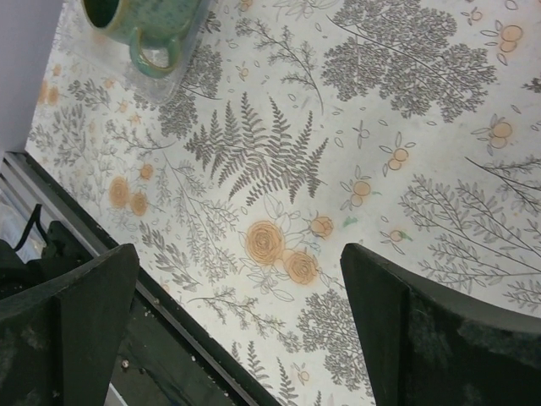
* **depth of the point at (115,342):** 0.120 m
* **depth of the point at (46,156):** 0.530 m
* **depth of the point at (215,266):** 0.357 m
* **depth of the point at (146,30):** 0.338 m
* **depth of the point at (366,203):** 0.284 m
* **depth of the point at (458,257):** 0.252 m
